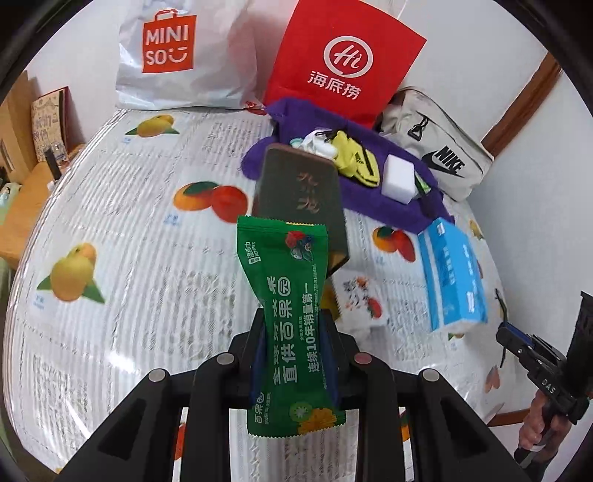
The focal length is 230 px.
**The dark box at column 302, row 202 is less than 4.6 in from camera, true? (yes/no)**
No

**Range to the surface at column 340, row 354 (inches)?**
3.1 in

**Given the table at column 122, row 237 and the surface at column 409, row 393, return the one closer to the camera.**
The surface at column 409, row 393

